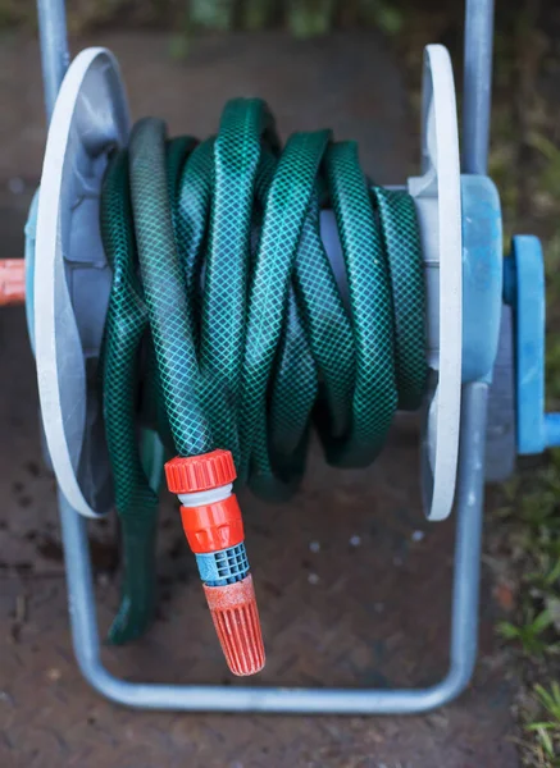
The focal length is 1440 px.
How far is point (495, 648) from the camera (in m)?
0.937
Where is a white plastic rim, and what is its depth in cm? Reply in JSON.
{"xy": [440, 279], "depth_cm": 71.4}
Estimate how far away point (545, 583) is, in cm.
95.6
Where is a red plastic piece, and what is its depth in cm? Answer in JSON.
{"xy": [237, 625], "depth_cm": 70.2}
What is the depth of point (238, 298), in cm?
75.1
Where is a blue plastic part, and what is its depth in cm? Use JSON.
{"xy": [528, 342], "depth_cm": 82.4}
